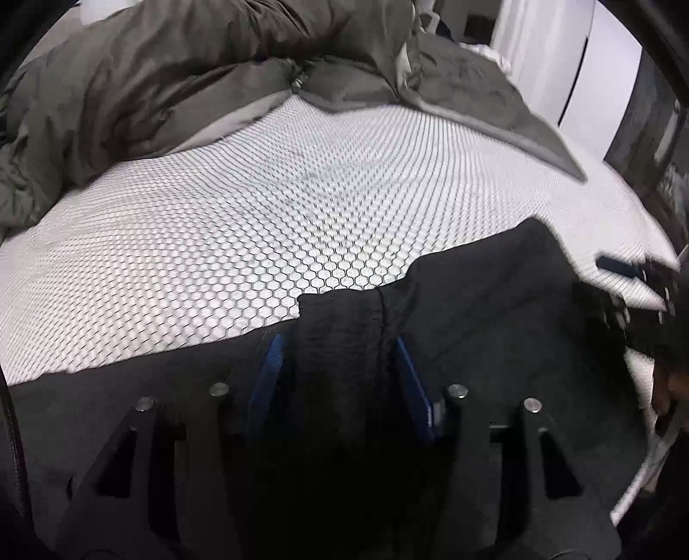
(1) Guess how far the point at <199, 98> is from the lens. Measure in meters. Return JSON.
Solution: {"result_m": 0.293}
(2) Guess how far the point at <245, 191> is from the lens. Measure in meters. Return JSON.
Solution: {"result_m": 0.248}
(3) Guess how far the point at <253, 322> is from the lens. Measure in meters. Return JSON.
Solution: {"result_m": 0.162}
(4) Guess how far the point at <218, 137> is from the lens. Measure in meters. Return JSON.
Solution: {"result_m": 0.325}
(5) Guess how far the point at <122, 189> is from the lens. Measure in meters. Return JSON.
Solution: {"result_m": 0.246}
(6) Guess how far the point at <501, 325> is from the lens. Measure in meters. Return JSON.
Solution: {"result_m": 0.153}
